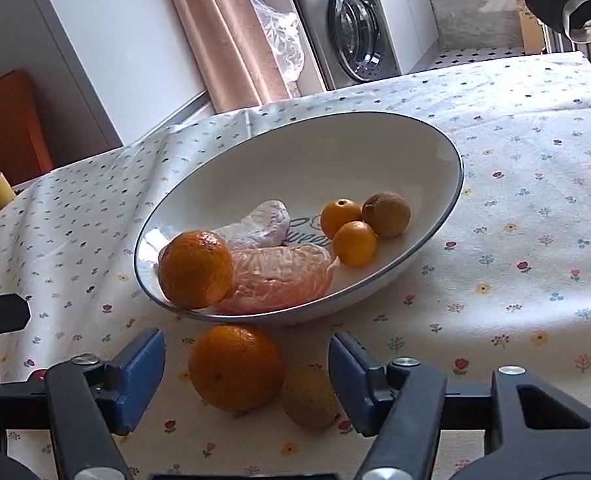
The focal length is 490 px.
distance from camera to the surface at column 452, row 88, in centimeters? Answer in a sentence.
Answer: The camera is separated from the surface at column 452, row 88 by 43.5 cm.
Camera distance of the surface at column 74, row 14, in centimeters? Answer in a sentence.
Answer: Looking through the camera, the surface at column 74, row 14 is about 92.7 cm away.
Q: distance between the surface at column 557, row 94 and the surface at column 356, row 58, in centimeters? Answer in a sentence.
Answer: The segment joining the surface at column 557, row 94 and the surface at column 356, row 58 has a length of 161.6 cm.
